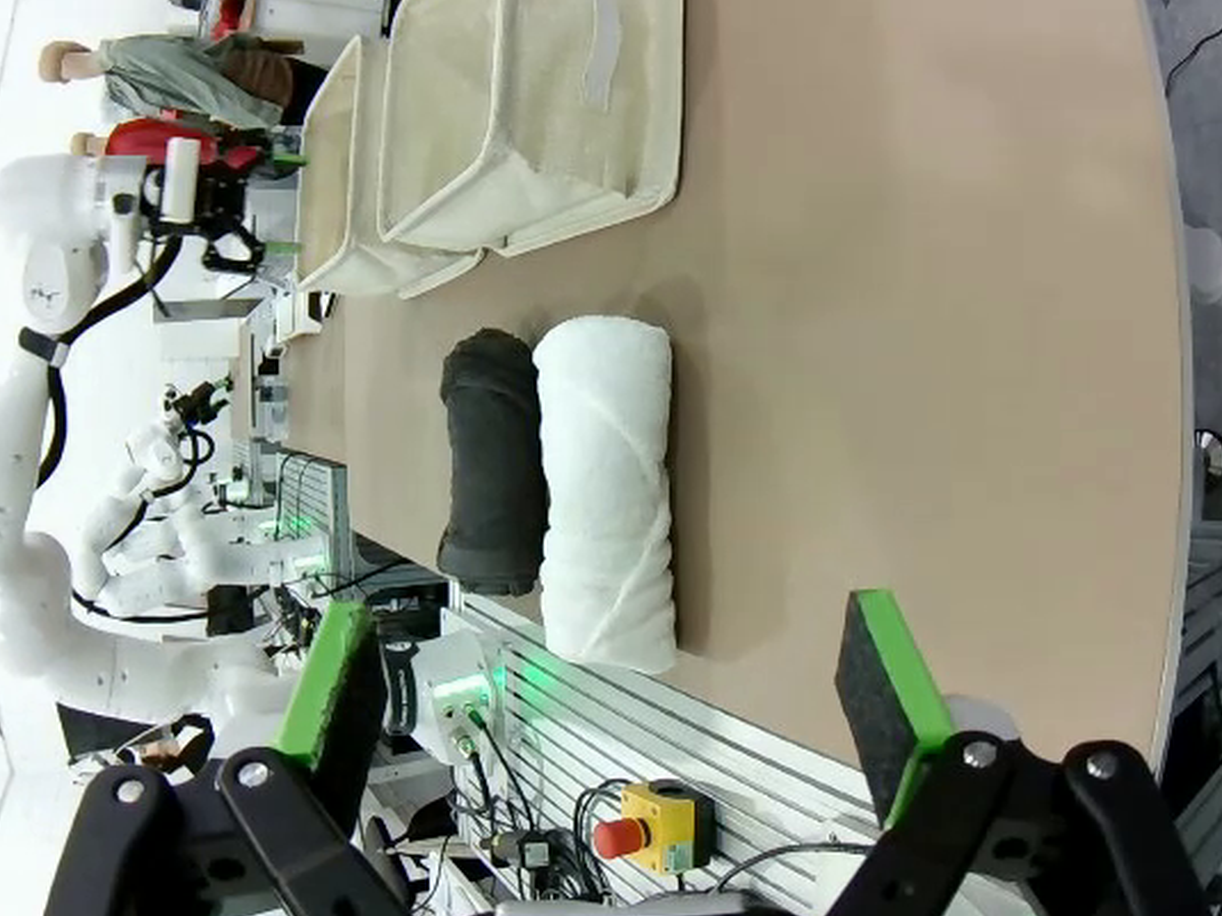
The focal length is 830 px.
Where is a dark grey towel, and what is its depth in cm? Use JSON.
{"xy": [489, 464], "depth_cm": 62.9}
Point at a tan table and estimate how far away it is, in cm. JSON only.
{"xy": [919, 302], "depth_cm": 36.0}
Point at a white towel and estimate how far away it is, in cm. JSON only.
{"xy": [611, 496], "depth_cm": 47.6}
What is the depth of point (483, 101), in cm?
69.8
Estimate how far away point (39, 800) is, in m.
3.35
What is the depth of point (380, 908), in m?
0.08
